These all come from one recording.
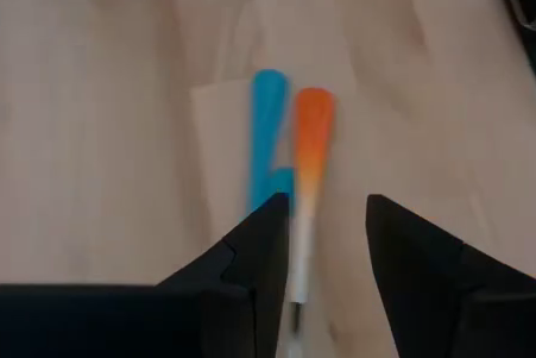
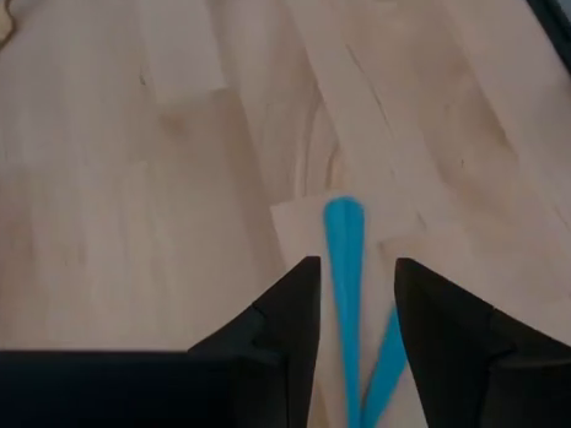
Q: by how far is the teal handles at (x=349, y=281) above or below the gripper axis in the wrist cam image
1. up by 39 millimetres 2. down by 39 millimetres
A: 2. down by 39 millimetres
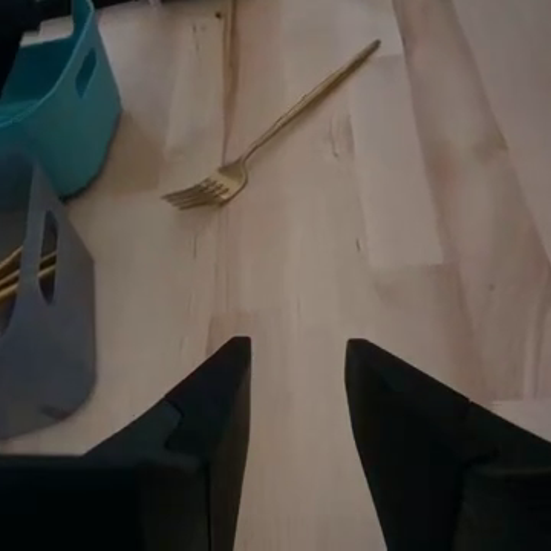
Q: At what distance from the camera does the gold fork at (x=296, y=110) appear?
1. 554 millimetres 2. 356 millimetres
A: 2. 356 millimetres
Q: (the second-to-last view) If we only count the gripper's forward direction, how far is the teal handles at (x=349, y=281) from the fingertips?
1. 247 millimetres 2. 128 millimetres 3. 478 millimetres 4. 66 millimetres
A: 4. 66 millimetres
